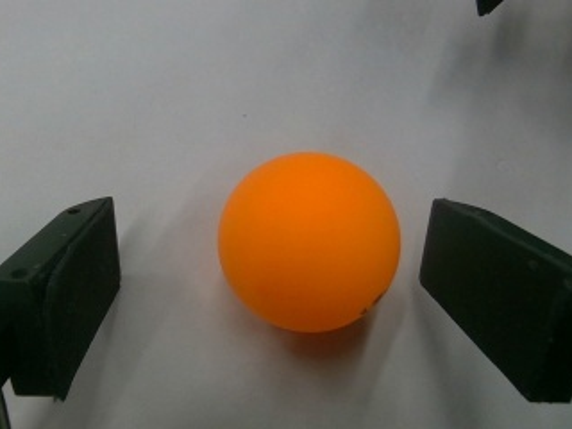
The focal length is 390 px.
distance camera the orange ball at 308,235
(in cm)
7.2 centimeters.
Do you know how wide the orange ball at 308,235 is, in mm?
36 millimeters.
